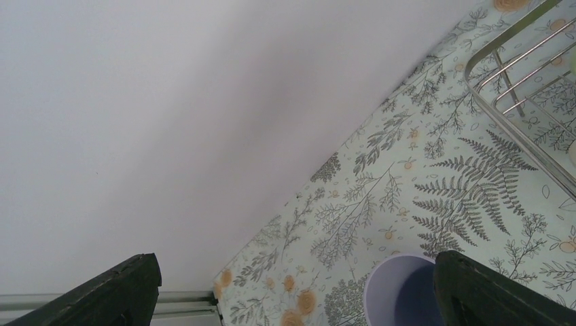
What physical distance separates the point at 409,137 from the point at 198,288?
0.439m

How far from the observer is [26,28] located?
0.652 feet

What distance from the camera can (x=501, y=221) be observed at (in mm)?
283

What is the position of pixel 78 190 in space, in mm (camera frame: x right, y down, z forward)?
(-215, 29, 297)

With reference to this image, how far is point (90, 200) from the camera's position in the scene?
0.310 m

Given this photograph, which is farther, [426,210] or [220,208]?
[220,208]

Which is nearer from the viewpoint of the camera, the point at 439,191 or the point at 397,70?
the point at 439,191

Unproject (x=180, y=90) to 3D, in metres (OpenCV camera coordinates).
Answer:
(-0.102, -0.067, 0.276)

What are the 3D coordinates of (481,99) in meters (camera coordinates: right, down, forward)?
(0.152, -0.049, 0.229)

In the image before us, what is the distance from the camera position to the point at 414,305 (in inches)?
10.97

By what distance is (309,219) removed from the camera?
0.432m

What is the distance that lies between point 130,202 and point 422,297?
0.328m

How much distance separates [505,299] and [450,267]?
0.069ft

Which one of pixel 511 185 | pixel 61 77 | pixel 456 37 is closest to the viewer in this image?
pixel 61 77

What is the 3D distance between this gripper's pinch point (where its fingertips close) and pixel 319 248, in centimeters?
32.5

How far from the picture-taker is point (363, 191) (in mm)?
390

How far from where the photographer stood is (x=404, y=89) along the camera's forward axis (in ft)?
1.297

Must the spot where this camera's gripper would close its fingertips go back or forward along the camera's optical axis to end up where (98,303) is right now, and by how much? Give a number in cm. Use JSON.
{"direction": "back", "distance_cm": 2.8}

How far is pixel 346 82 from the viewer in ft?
1.183

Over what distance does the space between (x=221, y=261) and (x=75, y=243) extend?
22.5cm

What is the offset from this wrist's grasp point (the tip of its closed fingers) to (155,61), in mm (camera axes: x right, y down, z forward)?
(-115, -120, 154)

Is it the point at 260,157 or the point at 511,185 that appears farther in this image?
the point at 260,157

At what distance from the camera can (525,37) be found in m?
0.318

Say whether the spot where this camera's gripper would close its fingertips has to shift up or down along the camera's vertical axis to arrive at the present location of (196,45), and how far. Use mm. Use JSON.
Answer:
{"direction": "up", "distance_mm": 136}

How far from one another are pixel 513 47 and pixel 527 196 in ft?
0.551

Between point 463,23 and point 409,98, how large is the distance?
113 mm

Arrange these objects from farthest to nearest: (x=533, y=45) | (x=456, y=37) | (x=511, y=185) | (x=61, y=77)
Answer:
(x=456, y=37) → (x=533, y=45) → (x=511, y=185) → (x=61, y=77)
